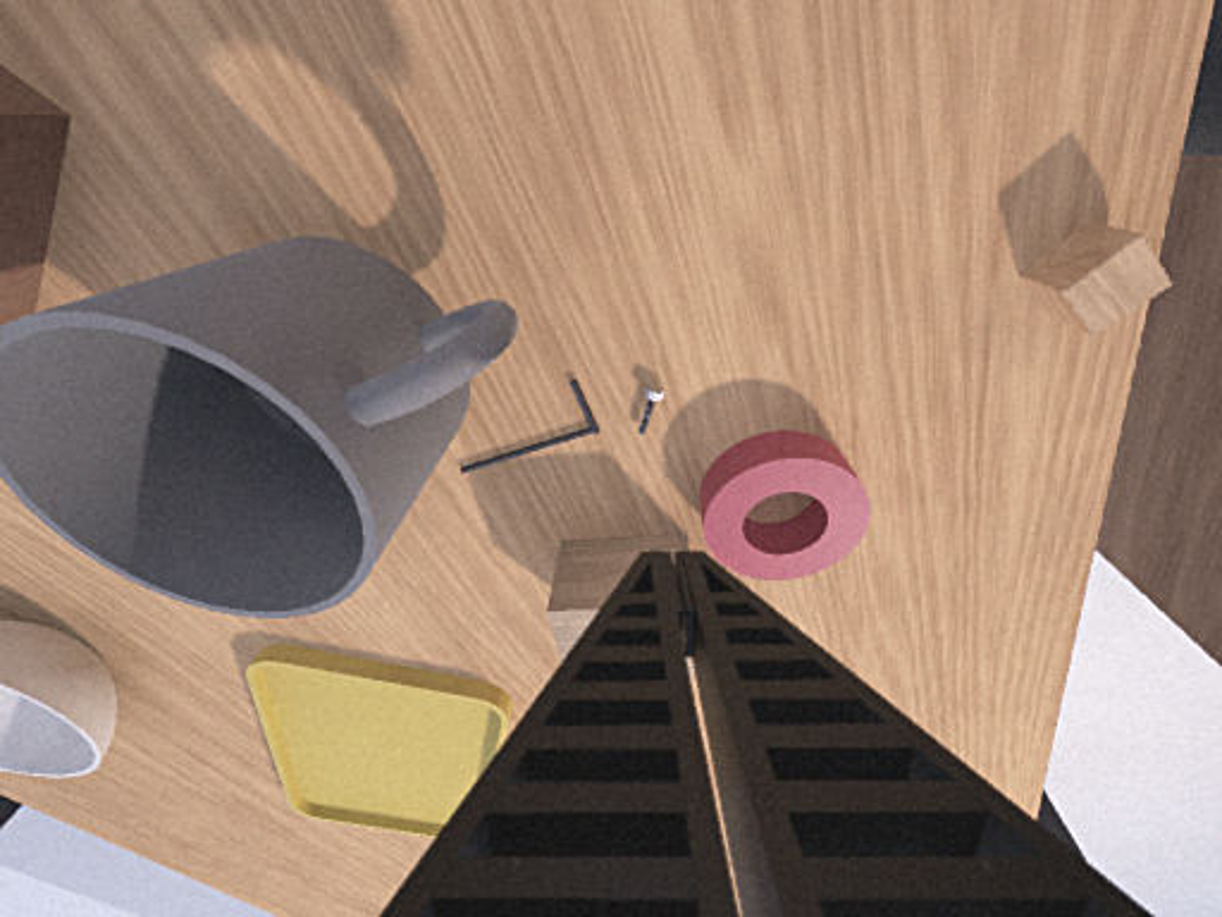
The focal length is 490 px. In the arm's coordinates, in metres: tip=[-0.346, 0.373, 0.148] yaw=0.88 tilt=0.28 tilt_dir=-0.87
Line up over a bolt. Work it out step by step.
Bolt: pixel (650, 395)
Going straight down, the gripper lands at: (661, 401)
Offset right in the picture: about -0.005 m
Offset up in the picture: about 0.006 m
Picture right, in the arm's axes = (cos(yaw), sin(yaw)) = (cos(0.88), sin(0.88)) = (0.637, 0.771)
Picture up, in the arm's axes = (-sin(yaw), cos(yaw)) = (-0.771, 0.637)
Move = offset right * picture right + offset up * picture up = -0.005 * (0.637, 0.771) + 0.006 * (-0.771, 0.637) = (-0.008, 0.000) m
New position = tip + move = (-0.346, 0.373) + (-0.008, 0.000) = (-0.354, 0.373) m
Distance to move = sqrt((-0.008)^2 + 0.000^2) = 0.008 m
Lined up before moving (within 0.02 m)? 0.008 < 0.02, so yes
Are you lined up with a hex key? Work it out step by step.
Hex key: pixel (550, 442)
Going straight down, the gripper lands at: (661, 401)
Offset right in the picture: about -0.043 m
Offset up in the picture: about -0.016 m
Picture right, in the arm's axes = (cos(yaw), sin(yaw)) = (cos(0.88), sin(0.88)) = (0.637, 0.771)
Picture up, in the arm's axes = (-sin(yaw), cos(yaw)) = (-0.771, 0.637)
Move = offset right * picture right + offset up * picture up = -0.043 * (0.637, 0.771) + (-0.016) * (-0.771, 0.637) = (-0.015, -0.043) m
New position = tip + move = (-0.346, 0.373) + (-0.015, -0.043) = (-0.361, 0.330) m
Distance to move = sqrt((-0.015)^2 + (-0.043)^2) = 0.046 m
Lined up (within 0.02 m)? 0.046 >= 0.02, so no
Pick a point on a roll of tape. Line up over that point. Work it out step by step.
Roll of tape: pixel (795, 536)
Going straight down, the gripper lands at: (661, 401)
Offset right in the picture: about 0.057 m
Offset up in the picture: about -0.056 m
Picture right, in the arm's axes = (cos(yaw), sin(yaw)) = (cos(0.88), sin(0.88)) = (0.637, 0.771)
Picture up, in the arm's axes = (-sin(yaw), cos(yaw)) = (-0.771, 0.637)
Move = offset right * picture right + offset up * picture up = 0.057 * (0.637, 0.771) + (-0.056) * (-0.771, 0.637) = (0.079, 0.008) m
New position = tip + move = (-0.346, 0.373) + (0.079, 0.008) = (-0.267, 0.381) m
Distance to move = sqrt(0.079^2 + 0.008^2) = 0.079 m
Lined up before moving (within 0.02 m)? 0.079 >= 0.02, so no
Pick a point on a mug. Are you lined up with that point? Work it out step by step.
Mug: pixel (215, 447)
Going straight down, the gripper lands at: (661, 401)
Offset right in the picture: about -0.154 m
Offset up in the picture: about -0.002 m
Picture right, in the arm's axes = (cos(yaw), sin(yaw)) = (cos(0.88), sin(0.88)) = (0.637, 0.771)
Picture up, in the arm's axes = (-sin(yaw), cos(yaw)) = (-0.771, 0.637)
Move = offset right * picture right + offset up * picture up = -0.154 * (0.637, 0.771) + (-0.002) * (-0.771, 0.637) = (-0.097, -0.120) m
New position = tip + move = (-0.346, 0.373) + (-0.097, -0.120) = (-0.443, 0.253) m
Distance to move = sqrt((-0.097)^2 + (-0.120)^2) = 0.154 m
Lined up (within 0.02 m)? 0.154 >= 0.02, so no
